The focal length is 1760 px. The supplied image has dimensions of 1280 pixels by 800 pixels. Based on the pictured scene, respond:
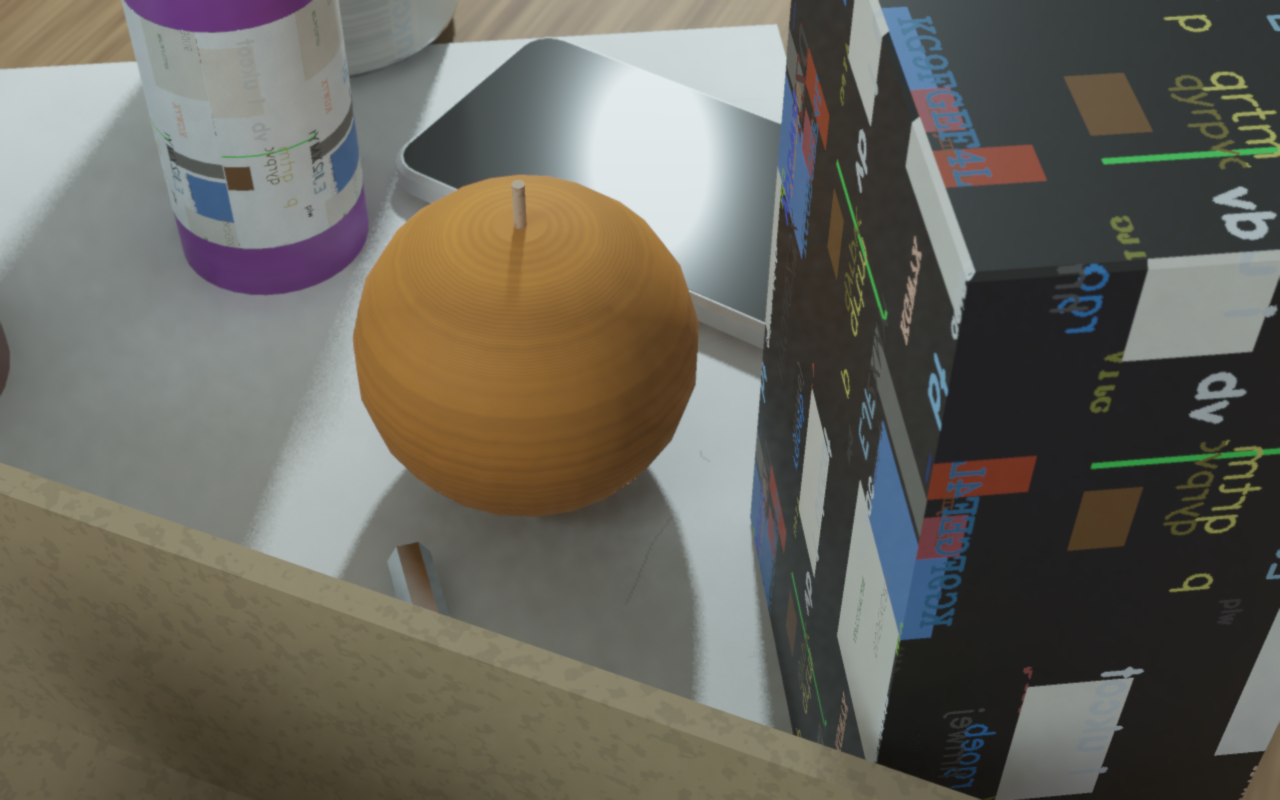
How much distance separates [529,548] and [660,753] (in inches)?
4.60

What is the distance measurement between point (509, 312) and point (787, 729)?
0.316 ft

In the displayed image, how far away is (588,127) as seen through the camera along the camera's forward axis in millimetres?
455

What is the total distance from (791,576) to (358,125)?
20.6 centimetres

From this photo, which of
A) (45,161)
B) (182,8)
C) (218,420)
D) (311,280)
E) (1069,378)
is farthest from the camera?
(45,161)

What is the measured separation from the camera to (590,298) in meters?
0.33

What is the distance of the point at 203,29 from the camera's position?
14.48 inches

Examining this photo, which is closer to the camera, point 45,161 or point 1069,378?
point 1069,378

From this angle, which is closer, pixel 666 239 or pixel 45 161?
pixel 666 239

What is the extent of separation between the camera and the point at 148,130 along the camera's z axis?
1.530 ft

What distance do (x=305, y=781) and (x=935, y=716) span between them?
0.12 metres

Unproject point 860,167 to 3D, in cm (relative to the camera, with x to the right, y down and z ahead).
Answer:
(3.0, -3.2, 23.9)

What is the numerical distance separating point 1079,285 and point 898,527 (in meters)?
0.05

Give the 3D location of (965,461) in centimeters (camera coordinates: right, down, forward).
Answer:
(3.9, 0.7, 21.1)

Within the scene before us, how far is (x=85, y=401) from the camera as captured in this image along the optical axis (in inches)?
15.68

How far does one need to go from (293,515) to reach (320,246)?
0.07m

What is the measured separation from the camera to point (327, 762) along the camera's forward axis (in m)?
0.30

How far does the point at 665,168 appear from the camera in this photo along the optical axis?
1.456ft

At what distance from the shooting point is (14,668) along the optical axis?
326 mm

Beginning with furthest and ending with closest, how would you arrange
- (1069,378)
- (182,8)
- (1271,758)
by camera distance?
1. (182,8)
2. (1271,758)
3. (1069,378)

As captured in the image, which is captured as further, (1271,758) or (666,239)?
(666,239)

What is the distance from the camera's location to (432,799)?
0.30m

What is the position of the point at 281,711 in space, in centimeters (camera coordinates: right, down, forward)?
(-6.0, 5.2, 29.6)
